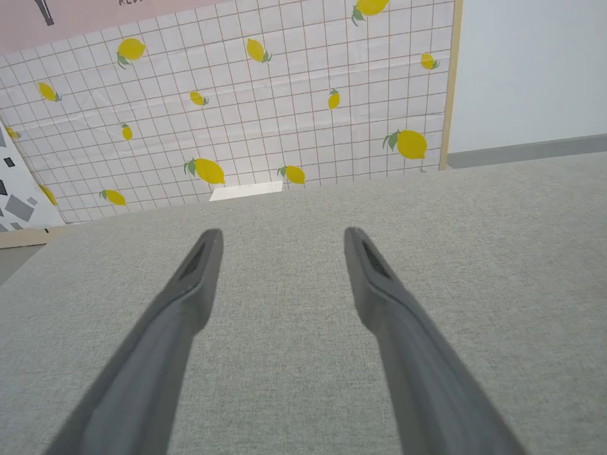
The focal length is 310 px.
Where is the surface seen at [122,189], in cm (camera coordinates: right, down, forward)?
(-60.6, -12.8, 96.7)

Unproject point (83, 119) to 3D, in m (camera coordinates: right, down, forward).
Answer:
(-0.645, -0.318, 0.824)

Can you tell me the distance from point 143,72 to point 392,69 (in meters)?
0.651

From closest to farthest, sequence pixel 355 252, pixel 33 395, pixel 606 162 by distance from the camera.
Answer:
pixel 355 252
pixel 33 395
pixel 606 162

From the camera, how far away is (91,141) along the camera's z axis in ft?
2.835

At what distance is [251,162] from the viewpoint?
929mm

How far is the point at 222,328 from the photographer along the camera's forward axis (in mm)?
236

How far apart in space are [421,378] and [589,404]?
16.7cm

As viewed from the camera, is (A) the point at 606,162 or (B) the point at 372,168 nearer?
(A) the point at 606,162

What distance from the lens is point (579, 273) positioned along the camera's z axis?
0.242 meters

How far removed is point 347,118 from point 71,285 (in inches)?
30.02

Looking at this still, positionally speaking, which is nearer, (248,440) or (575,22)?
(248,440)

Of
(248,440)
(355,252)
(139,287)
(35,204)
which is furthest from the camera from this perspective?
(35,204)

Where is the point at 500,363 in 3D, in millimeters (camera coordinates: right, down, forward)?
(115, 80, 194)

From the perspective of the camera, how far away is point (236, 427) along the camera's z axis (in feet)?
0.592

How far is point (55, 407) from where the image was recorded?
198 mm

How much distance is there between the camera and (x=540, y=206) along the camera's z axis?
31.9 cm

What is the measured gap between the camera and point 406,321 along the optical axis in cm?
8.8

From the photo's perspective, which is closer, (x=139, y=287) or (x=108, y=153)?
(x=139, y=287)

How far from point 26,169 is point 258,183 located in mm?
782

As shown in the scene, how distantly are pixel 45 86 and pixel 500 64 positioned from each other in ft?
4.412

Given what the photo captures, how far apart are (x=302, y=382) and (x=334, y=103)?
77.9cm

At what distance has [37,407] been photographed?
199 millimetres
